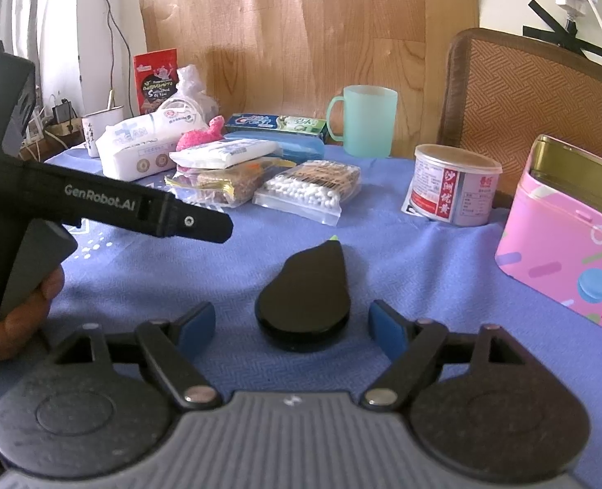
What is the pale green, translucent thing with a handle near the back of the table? It is a mug.
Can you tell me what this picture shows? A gripper faces a dark, teardrop-shaped object on a table with a blue cloth, with a mug, a tub, a pink tin and various packets around it.
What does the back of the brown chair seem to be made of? Woven material in a frame
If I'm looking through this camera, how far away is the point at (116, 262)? I'd say 19.9cm.
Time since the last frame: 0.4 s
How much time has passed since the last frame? 0.4 seconds have passed since the last frame.
